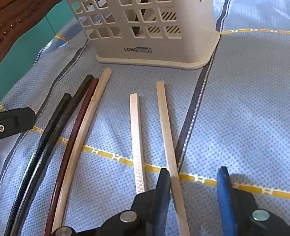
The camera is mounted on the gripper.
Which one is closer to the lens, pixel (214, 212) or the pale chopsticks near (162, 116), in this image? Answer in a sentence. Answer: Of the two, pixel (214, 212) and the pale chopsticks near (162, 116), the one nearest the camera is pixel (214, 212).
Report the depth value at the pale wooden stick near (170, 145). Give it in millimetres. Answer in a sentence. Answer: The pale wooden stick near (170, 145) sits 149 millimeters from the camera.
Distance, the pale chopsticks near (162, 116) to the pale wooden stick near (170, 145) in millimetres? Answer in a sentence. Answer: The pale wooden stick near (170, 145) lies at a distance from the pale chopsticks near (162, 116) of about 27 millimeters.
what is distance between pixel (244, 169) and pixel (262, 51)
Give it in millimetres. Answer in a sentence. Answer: In the real scene, pixel (244, 169) and pixel (262, 51) are separated by 118 millimeters, point to point.
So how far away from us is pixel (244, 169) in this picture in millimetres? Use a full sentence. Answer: The distance from the camera to pixel (244, 169) comes out to 120 millimeters.
